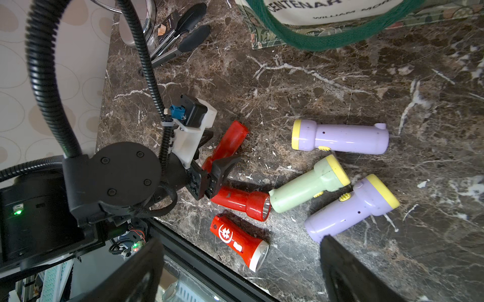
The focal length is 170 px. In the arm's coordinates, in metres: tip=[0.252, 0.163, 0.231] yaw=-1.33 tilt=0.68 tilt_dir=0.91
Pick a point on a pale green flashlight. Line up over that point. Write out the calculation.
Pale green flashlight: at (306, 192)
Where the gripper would land: (296, 191)
Gap right in the image ≈ 0.014 m
Gap up in the image ≈ 0.000 m
Image right, in the arm's axes = (cos(yaw), sin(yaw)) = (cos(-1.33), sin(-1.33)) = (0.238, -0.971)
Image up, in the arm's axes = (-sin(yaw), cos(yaw)) = (0.971, 0.238)
Move = gap right × image right + gap up × image up = 0.014 × (0.238, -0.971) + 0.000 × (0.971, 0.238) = (0.003, -0.014) m
Goal = tip + move = (0.252, 0.163) + (0.003, -0.014) = (0.255, 0.149) m
Length of the move = √(0.003² + (-0.014)²) = 0.014 m
Lined up to begin with (within 0.02 m)? 0.014 < 0.02, so yes
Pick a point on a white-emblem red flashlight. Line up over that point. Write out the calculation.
White-emblem red flashlight: at (237, 241)
Where the gripper would land: (296, 191)
Gap right in the image ≈ -0.105 m
Gap up in the image ≈ -0.094 m
Image right, in the arm's axes = (cos(yaw), sin(yaw)) = (cos(-1.33), sin(-1.33)) = (0.238, -0.971)
Image up, in the arm's axes = (-sin(yaw), cos(yaw)) = (0.971, 0.238)
Move = gap right × image right + gap up × image up = -0.105 × (0.238, -0.971) + (-0.094) × (0.971, 0.238) = (-0.116, 0.080) m
Goal = tip + move = (0.252, 0.163) + (-0.116, 0.080) = (0.136, 0.243) m
Length of the move = √((-0.116)² + 0.080²) = 0.141 m
Lined up to begin with (within 0.02 m)? 0.141 ≥ 0.02, so no
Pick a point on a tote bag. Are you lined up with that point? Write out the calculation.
Tote bag: at (293, 18)
Where the gripper would land: (296, 191)
Gap right in the image ≈ 0.014 m
Gap up in the image ≈ 0.189 m
Image right, in the arm's axes = (cos(yaw), sin(yaw)) = (cos(-1.33), sin(-1.33)) = (0.238, -0.971)
Image up, in the arm's axes = (-sin(yaw), cos(yaw)) = (0.971, 0.238)
Move = gap right × image right + gap up × image up = 0.014 × (0.238, -0.971) + 0.189 × (0.971, 0.238) = (0.187, 0.031) m
Goal = tip + move = (0.252, 0.163) + (0.187, 0.031) = (0.439, 0.194) m
Length of the move = √(0.187² + 0.031²) = 0.190 m
Lined up (within 0.02 m)? 0.190 ≥ 0.02, so no
